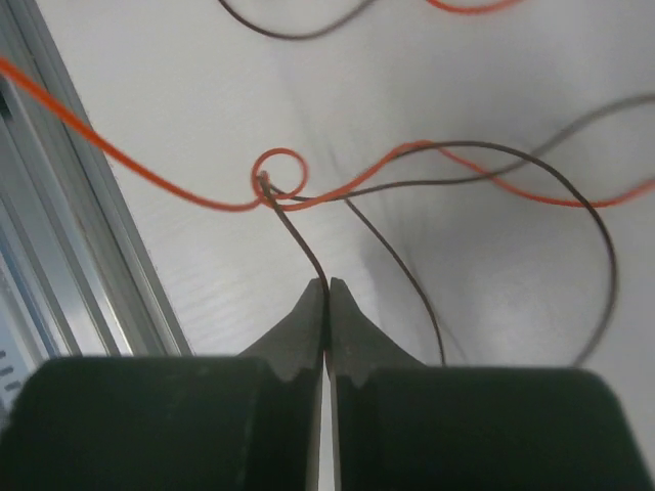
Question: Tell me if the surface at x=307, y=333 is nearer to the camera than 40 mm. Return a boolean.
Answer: False

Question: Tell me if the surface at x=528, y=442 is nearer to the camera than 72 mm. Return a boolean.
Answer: True

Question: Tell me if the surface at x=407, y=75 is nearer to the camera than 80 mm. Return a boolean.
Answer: False

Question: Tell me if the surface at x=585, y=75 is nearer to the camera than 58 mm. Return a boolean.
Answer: False

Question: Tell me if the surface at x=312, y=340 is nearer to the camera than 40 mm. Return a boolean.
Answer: False

